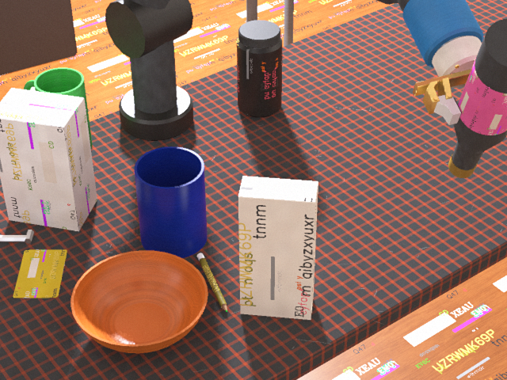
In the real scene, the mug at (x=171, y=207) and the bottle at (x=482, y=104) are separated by 40 centimetres, point to point.
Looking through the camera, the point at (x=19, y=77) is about 296 centimetres away.
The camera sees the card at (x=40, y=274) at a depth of 125 centimetres.
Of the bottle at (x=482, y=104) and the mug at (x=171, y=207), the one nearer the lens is the bottle.
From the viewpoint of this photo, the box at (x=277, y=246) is 112 centimetres away.
